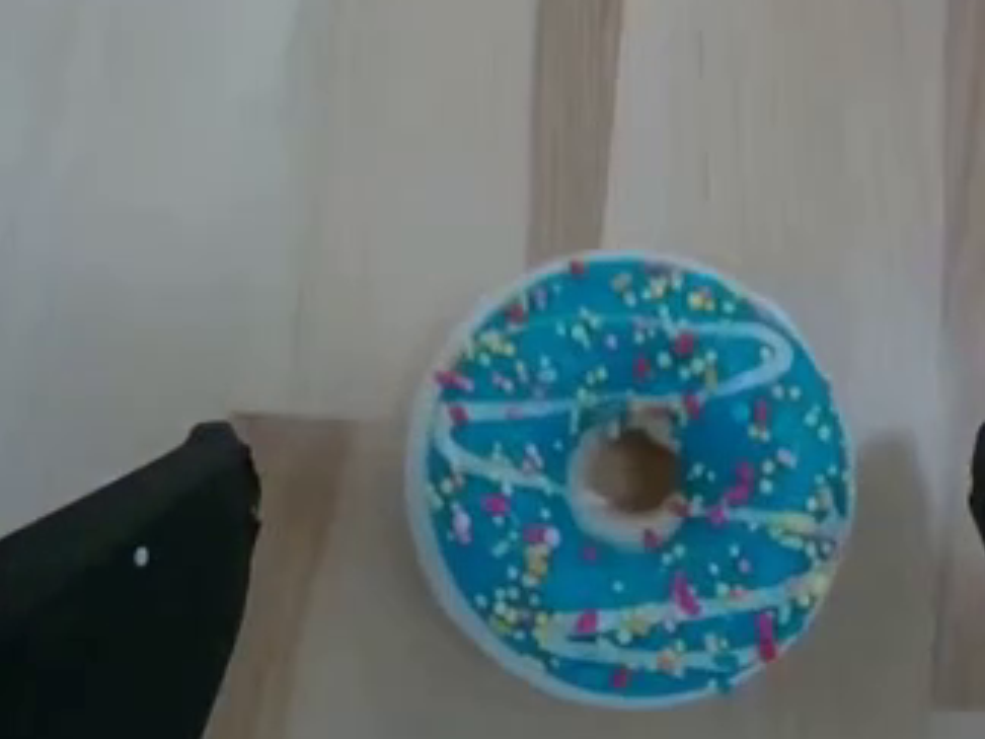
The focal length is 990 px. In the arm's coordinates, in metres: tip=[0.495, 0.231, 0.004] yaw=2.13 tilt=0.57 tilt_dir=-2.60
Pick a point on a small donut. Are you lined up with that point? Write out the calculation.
Small donut: at (627, 436)
Going straight down, the gripper lands at: (622, 459)
Offset right in the picture ≈ 0.000 m
Offset up in the picture ≈ 0.002 m
Picture right, in the arm's axes = (cos(yaw), sin(yaw)) = (cos(2.13), sin(2.13)) = (-0.531, 0.848)
Picture up, in the arm's axes = (-sin(yaw), cos(yaw)) = (-0.848, -0.531)
Move = offset right · picture right + offset up · picture up = 0.000 · (-0.531, 0.848) + 0.002 · (-0.848, -0.531) = (-0.002, -0.001) m
Goal = tip + move = (0.495, 0.231) + (-0.002, -0.001) = (0.493, 0.230) m
Length of the move = √((-0.002)² + (-0.001)²) = 0.002 m
Lined up (within 0.02 m)? 0.002 < 0.02, so yes
